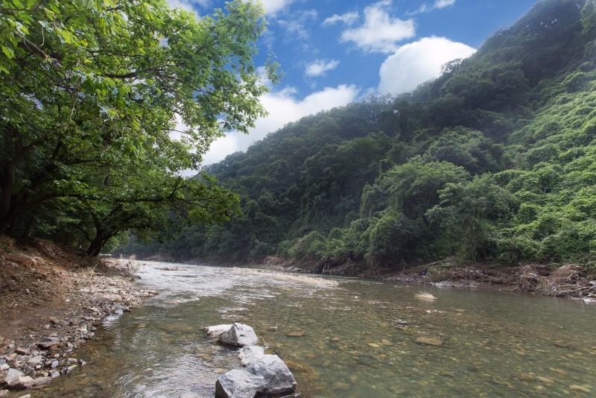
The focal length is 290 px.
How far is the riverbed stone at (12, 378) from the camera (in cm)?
381.0
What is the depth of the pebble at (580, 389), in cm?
454.3
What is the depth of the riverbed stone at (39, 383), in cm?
380.3
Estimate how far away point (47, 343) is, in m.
5.00
